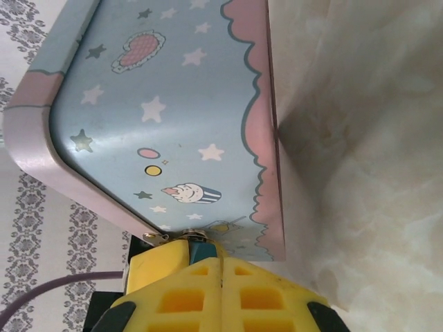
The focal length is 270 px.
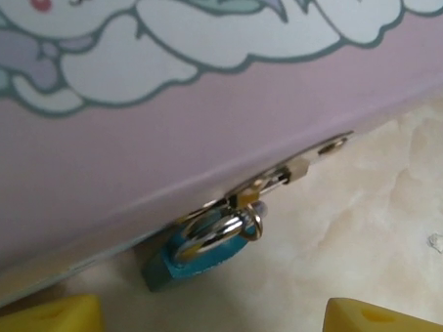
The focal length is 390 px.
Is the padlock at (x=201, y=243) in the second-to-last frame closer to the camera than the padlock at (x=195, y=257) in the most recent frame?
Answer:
Nope
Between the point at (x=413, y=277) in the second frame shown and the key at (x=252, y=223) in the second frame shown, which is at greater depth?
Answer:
point at (x=413, y=277) in the second frame shown
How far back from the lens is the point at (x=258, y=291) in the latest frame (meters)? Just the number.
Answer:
0.114
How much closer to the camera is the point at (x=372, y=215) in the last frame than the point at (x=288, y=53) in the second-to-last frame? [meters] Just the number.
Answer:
0.082
